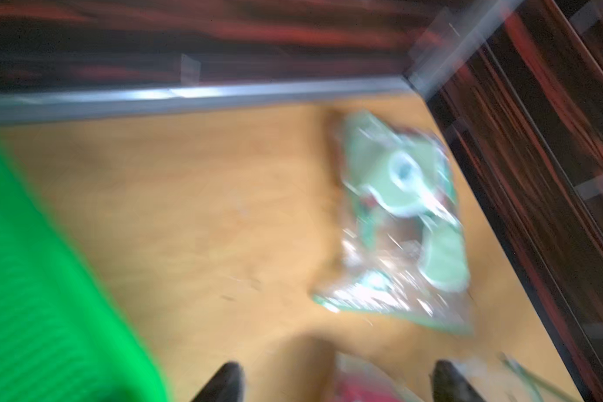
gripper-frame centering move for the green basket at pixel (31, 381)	Left 256mm, then down 148mm.
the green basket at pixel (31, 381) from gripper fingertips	312mm.
